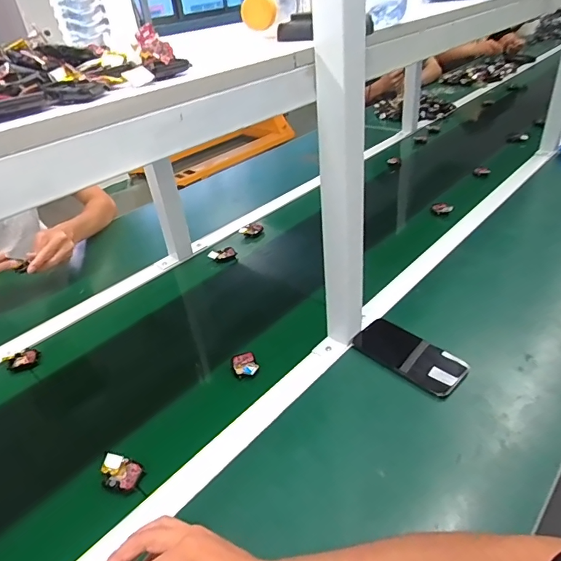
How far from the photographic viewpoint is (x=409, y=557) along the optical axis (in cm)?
36.4

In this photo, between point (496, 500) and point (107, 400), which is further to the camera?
point (107, 400)

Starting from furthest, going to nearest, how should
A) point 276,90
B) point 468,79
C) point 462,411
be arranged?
point 468,79 > point 462,411 > point 276,90

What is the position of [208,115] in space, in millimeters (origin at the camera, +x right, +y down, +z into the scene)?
(-65, -149, 393)

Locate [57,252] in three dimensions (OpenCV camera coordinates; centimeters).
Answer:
(-43.6, -5.5, 84.9)

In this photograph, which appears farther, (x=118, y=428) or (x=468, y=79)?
(x=468, y=79)

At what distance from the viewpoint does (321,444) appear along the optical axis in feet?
1.76

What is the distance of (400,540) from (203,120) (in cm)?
41.3

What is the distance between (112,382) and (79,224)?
41.3 cm

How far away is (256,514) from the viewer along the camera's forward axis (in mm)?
481

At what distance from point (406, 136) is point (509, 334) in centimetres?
88.5

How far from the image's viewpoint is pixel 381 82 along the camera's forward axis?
5.292 ft

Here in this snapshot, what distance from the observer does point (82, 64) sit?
1.216ft

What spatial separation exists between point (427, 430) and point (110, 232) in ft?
2.89

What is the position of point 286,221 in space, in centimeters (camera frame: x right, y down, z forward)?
(1.4, -13.3, 97.2)

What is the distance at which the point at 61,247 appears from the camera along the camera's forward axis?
855 mm

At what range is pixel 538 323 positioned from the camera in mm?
647

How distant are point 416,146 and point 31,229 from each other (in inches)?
42.82

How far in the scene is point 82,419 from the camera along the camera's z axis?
1063mm

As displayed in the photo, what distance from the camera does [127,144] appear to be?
1.152 ft

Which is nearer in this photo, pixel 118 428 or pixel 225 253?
pixel 225 253

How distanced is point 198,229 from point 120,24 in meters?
0.71

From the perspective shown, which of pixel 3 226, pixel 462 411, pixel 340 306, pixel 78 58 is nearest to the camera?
pixel 78 58
